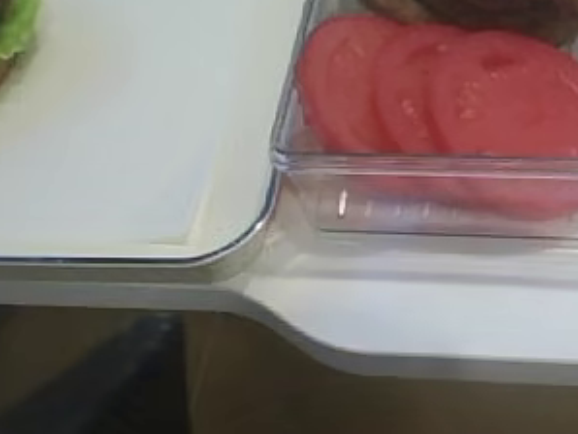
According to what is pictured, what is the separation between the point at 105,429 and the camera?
0.095 metres

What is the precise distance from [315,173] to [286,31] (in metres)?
0.132

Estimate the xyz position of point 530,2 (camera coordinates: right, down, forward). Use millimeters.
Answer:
(95, -85, 363)

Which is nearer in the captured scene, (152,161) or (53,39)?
(152,161)

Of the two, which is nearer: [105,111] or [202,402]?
[105,111]

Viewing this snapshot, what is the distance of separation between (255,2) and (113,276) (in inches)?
6.74

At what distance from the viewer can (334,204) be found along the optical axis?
0.352m

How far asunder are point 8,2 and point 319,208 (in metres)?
0.185

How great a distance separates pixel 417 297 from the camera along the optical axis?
0.340 m

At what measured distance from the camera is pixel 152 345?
108mm

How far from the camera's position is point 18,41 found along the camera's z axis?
434mm

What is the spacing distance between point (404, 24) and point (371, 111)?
0.200 ft

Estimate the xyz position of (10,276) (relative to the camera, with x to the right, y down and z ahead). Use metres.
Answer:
(-0.098, 0.021, 0.355)

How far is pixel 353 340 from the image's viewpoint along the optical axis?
334 millimetres

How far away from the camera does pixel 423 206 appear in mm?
344

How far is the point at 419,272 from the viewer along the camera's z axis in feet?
1.136

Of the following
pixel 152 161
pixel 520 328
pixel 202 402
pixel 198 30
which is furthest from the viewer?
pixel 202 402

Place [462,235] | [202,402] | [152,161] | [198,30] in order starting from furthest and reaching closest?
[202,402] > [198,30] > [152,161] > [462,235]

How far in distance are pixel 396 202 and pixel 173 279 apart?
84mm

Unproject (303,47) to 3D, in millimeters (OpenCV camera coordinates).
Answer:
(5, -63, 352)

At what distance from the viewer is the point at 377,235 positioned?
14.15 inches

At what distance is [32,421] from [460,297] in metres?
0.259

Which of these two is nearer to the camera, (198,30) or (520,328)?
(520,328)
